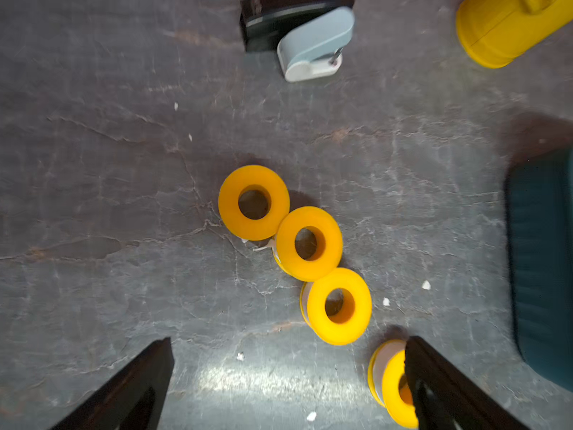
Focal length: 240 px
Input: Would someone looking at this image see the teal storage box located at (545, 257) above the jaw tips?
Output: yes
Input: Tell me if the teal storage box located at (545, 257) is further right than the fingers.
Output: yes
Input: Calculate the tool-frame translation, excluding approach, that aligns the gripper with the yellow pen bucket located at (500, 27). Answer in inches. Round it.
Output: right 9 in, up 5 in
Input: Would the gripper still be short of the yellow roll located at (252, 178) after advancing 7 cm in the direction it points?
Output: yes
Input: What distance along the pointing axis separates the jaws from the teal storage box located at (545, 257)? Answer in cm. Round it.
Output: 12 cm
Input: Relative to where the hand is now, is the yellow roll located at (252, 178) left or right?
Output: left
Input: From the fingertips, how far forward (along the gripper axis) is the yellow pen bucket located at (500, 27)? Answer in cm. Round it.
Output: 25 cm
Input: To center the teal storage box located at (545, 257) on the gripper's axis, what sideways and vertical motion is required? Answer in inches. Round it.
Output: right 10 in, down 2 in
